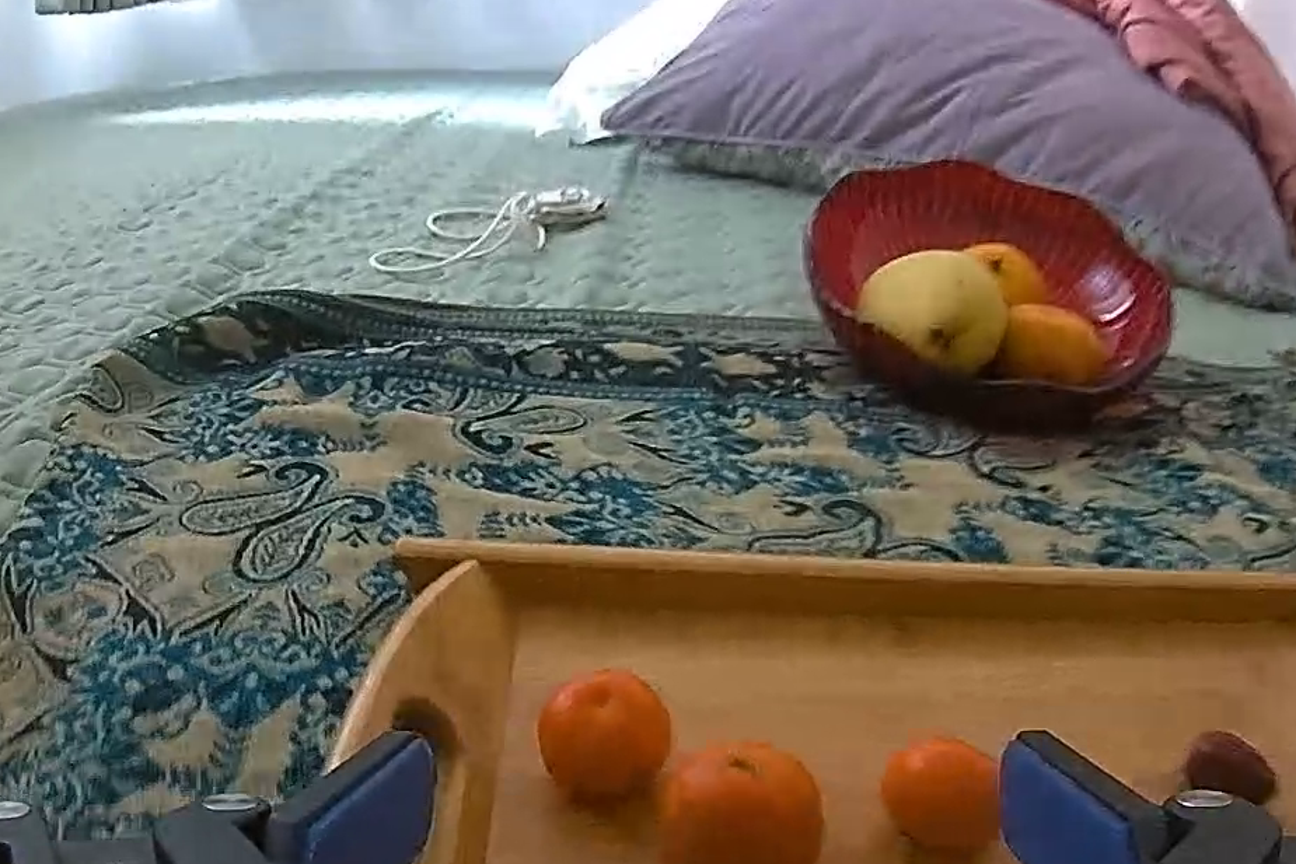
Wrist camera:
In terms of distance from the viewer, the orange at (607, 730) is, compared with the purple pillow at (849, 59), closer.
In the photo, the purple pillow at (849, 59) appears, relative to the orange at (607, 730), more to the right.
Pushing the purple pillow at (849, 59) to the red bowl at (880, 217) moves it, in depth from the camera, closer
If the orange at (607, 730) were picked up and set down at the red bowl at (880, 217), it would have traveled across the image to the right.
